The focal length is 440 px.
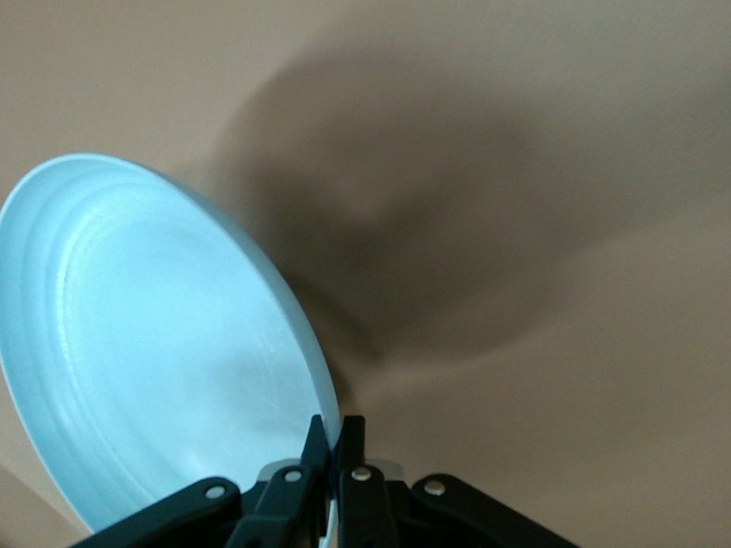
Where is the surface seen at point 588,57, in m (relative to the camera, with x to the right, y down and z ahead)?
(0.093, -0.092, 0.184)

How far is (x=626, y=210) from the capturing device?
0.661 feet

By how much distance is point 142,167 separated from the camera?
131 mm

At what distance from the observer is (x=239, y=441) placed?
0.566 feet

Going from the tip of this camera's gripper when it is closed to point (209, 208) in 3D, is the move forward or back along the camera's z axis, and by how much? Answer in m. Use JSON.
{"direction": "back", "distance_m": 0.036}

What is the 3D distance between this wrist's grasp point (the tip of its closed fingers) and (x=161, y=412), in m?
0.079

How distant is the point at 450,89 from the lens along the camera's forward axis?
0.669 ft

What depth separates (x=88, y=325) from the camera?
18.0 cm

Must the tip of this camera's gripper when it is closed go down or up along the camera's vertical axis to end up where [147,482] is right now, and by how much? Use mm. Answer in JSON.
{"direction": "down", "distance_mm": 30}

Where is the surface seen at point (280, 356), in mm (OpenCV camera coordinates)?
(-30, 28, 152)

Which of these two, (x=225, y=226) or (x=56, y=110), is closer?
(x=225, y=226)

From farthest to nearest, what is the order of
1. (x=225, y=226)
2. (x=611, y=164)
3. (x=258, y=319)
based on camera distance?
(x=611, y=164) > (x=258, y=319) > (x=225, y=226)

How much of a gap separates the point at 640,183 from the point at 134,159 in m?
0.276

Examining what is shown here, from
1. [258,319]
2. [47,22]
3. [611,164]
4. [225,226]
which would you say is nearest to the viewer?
[225,226]

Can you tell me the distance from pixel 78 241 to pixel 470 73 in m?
0.176

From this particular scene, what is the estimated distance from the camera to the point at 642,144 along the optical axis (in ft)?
0.626

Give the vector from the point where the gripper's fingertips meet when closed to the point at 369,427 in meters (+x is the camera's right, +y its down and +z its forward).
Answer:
(0.012, 0.043, 0.134)

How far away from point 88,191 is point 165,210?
28 millimetres

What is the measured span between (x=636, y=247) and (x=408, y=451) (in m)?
0.188

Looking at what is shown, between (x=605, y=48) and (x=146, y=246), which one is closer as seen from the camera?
(x=146, y=246)

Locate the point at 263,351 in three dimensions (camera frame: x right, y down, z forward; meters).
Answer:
(-0.037, 0.026, 0.154)

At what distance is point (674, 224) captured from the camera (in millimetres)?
198

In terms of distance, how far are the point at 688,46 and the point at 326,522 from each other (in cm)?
21.9

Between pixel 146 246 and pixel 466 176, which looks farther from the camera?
pixel 466 176

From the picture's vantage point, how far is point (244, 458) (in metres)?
0.173

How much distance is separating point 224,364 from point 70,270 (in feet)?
0.234

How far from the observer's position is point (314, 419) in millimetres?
155
